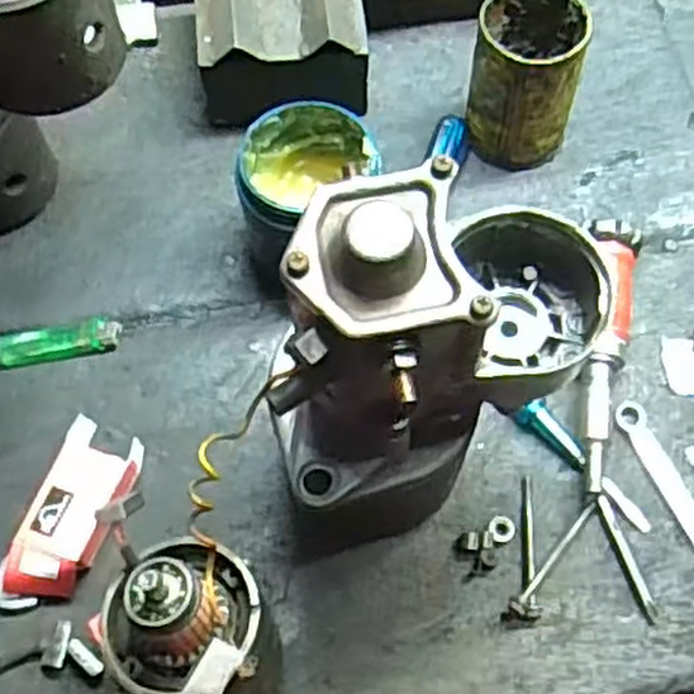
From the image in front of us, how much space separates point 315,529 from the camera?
0.55 metres

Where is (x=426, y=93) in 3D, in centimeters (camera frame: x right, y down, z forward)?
(6.4, -20.4, 69.2)

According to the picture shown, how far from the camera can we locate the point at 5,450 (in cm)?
58.6

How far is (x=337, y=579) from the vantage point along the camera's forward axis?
542mm

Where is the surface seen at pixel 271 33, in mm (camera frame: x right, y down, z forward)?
(-54, -225, 621)

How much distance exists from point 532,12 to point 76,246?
37.0 centimetres

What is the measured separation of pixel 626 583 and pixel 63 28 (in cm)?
44.6

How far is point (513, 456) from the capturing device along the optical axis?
0.57m

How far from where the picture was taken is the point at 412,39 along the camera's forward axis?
0.72 m

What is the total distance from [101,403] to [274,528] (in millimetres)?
143

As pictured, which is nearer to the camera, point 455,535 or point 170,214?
point 455,535

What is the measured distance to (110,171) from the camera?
2.192 ft

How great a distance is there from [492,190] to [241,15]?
0.22 meters

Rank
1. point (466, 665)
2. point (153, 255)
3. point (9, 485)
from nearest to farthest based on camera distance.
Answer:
1. point (466, 665)
2. point (9, 485)
3. point (153, 255)

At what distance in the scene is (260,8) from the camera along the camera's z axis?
629mm

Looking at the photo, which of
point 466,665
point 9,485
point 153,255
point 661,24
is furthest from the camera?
point 661,24

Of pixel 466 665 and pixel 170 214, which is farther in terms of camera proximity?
pixel 170 214

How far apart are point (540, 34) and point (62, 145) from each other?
0.37 metres

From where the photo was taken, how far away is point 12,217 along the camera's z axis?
2.091 feet

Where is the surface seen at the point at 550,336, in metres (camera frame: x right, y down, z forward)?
(0.097, -0.005, 0.412)

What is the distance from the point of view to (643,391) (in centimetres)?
57.6

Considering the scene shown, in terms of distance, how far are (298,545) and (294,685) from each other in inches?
3.13
